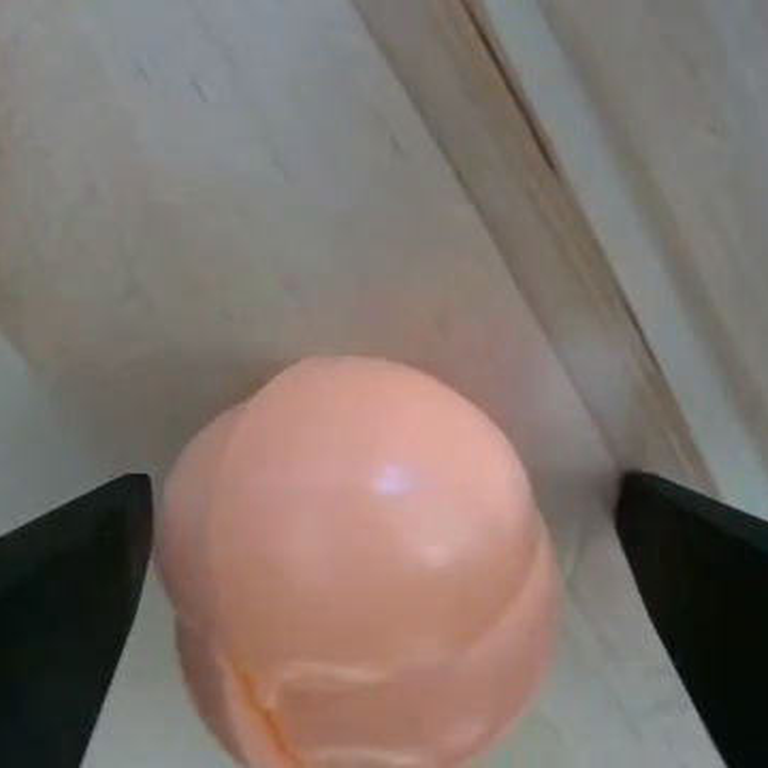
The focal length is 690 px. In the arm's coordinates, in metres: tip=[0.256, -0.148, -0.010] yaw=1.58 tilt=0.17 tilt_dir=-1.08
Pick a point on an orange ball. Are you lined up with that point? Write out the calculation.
Orange ball: pixel (361, 572)
Where the gripper would land: (404, 511)
Error right in the image ≈ -0.003 m
Error up in the image ≈ 0.012 m, after correcting for the viewing angle (in raw pixels, the point is below the landing spot)
Image right, in the arm's axes = (cos(yaw), sin(yaw)) = (cos(1.58), sin(1.58)) = (-0.009, 1.000)
Image up, in the arm's axes = (-sin(yaw), cos(yaw)) = (-1.000, -0.009)
Move = error right * image right + error up * image up = -0.003 * (-0.009, 1.000) + 0.012 * (-1.000, -0.009) = (-0.012, -0.003) m
Goal = tip + move = (0.256, -0.148) + (-0.012, -0.003) = (0.244, -0.151) m
Distance to move = sqrt((-0.012)^2 + (-0.003)^2) = 0.012 m
Lined up (within 0.02 m)? 0.012 < 0.02, so yes
